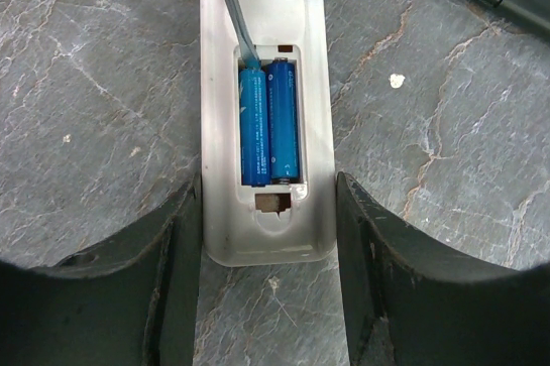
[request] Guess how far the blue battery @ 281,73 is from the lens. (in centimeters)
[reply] Maybe 14.6 centimeters.
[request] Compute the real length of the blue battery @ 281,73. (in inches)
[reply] It's about 1.8 inches long.
